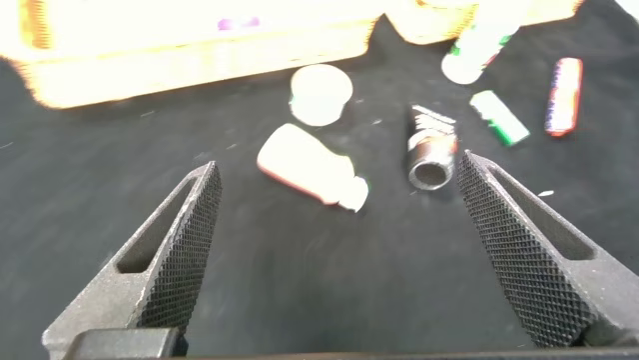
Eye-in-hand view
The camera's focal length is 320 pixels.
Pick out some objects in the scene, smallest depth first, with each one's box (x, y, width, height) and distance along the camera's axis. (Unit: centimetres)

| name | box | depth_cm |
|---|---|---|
| yellow plastic basket | [0, 7, 382, 101] | 30.6 |
| white plastic bottle | [257, 124, 111, 88] | 32.0 |
| white round container | [290, 64, 63, 62] | 35.9 |
| white and green bottle | [441, 0, 90, 85] | 38.7 |

